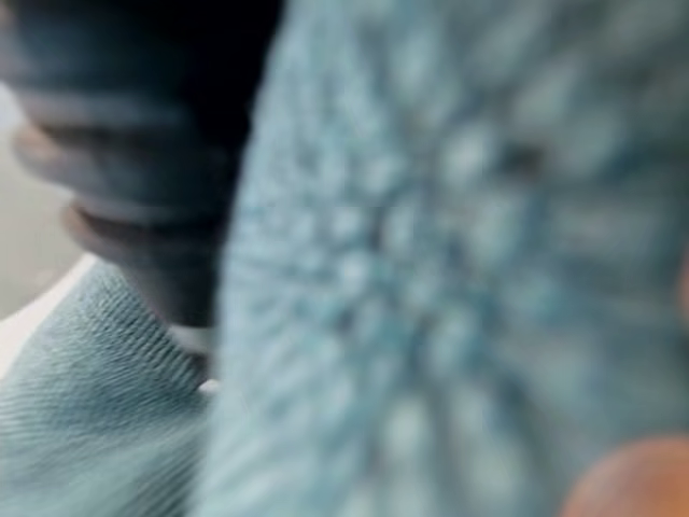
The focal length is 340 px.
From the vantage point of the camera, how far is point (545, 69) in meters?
0.034

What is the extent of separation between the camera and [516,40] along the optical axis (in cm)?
3.5

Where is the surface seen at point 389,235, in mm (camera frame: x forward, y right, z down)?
(66, 12, -7)

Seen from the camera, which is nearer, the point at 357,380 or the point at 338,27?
the point at 338,27

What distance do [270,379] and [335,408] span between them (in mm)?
19

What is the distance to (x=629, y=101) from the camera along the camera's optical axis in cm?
3.1

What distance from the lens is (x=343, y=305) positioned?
0.069 m

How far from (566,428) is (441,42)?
0.157ft

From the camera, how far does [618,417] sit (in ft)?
0.107

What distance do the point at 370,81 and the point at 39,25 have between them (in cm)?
4.2

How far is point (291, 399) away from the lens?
50mm

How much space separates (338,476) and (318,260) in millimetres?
41

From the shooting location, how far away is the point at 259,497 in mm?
67

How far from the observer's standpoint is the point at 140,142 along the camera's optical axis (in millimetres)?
49

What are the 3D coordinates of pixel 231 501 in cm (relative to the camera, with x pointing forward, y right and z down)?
(4.9, -1.4, 3.3)

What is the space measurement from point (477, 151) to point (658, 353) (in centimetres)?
2.6

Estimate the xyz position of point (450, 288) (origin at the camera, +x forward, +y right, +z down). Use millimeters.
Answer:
(61, 22, 3)

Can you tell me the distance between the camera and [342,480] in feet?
0.202

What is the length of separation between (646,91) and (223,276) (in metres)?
0.061
